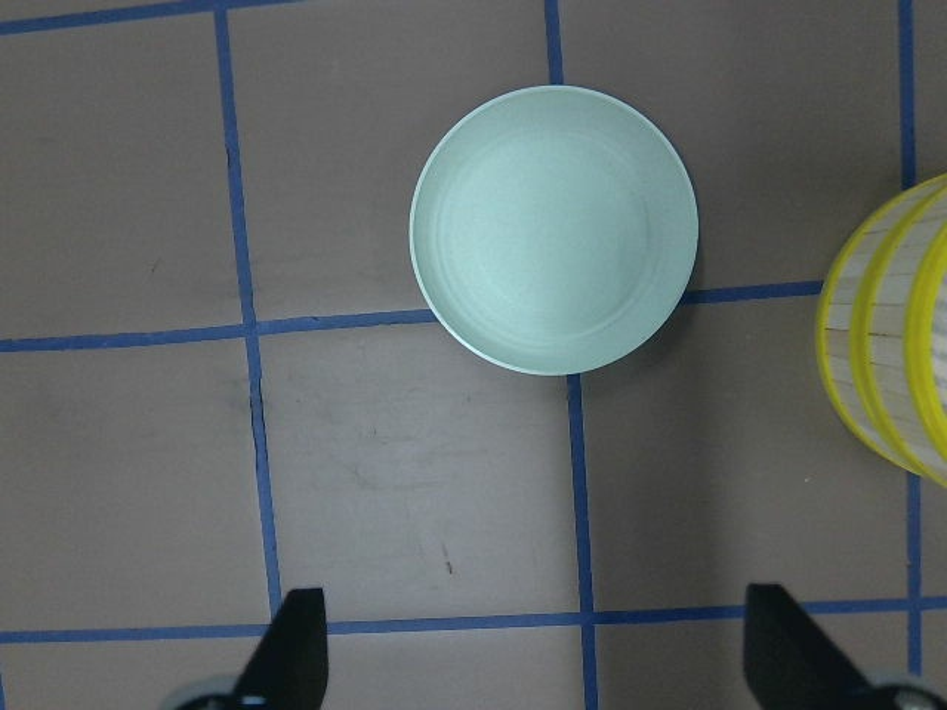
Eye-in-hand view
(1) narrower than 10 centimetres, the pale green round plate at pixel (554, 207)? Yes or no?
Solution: No
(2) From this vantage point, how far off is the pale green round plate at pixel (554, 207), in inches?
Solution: 19.5 inches
